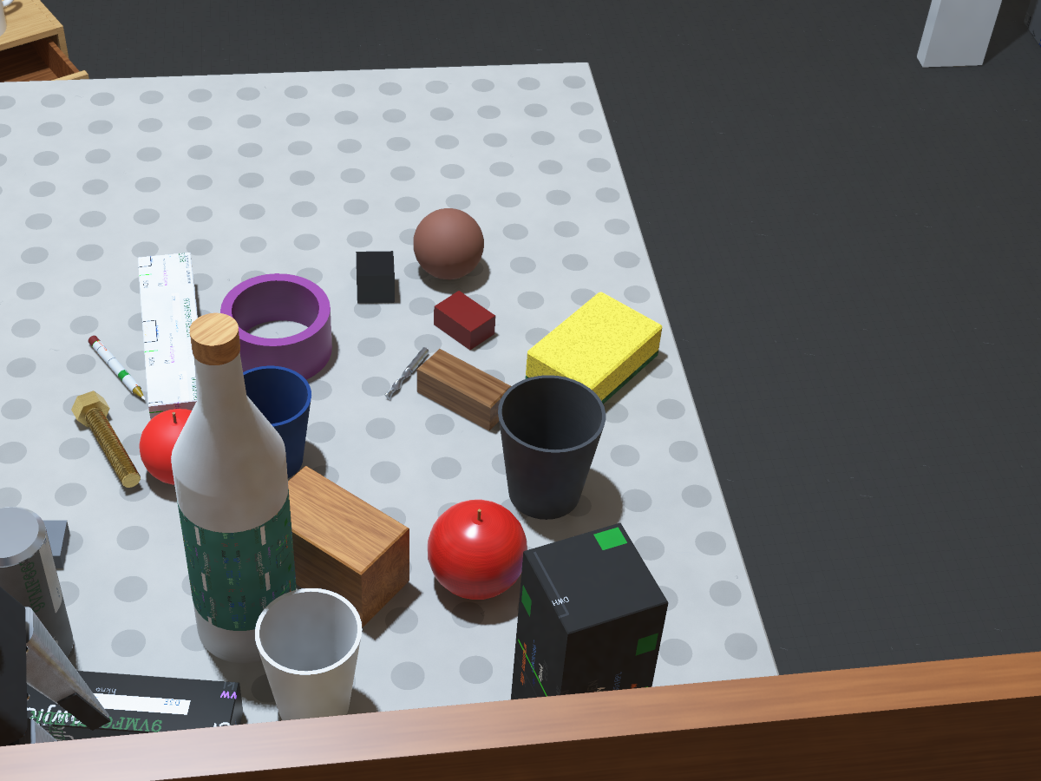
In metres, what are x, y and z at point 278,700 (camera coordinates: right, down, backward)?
(-0.169, 0.217, -1.084)

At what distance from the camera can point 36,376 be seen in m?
1.35

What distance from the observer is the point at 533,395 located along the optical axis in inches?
49.27

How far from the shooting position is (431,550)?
117.3 cm

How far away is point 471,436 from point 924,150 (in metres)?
1.98

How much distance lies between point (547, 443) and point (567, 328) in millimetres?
134

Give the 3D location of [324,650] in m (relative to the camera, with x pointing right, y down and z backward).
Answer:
(-0.142, 0.188, -1.120)

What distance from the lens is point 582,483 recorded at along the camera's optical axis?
124.7 cm

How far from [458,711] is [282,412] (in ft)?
2.41

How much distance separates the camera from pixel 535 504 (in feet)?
4.09

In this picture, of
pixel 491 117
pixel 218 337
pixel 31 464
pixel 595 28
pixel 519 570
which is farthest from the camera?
pixel 595 28

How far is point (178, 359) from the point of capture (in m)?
1.31

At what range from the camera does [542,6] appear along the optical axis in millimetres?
3346

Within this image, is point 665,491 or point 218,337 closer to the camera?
point 218,337

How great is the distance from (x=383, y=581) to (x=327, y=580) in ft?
0.14

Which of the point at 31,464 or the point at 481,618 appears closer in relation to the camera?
the point at 481,618

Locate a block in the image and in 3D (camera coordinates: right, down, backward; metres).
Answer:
(346,544), at (-0.129, 0.114, -1.147)

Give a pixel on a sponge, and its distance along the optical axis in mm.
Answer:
(598, 346), 1358 mm

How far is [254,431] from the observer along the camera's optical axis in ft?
3.32
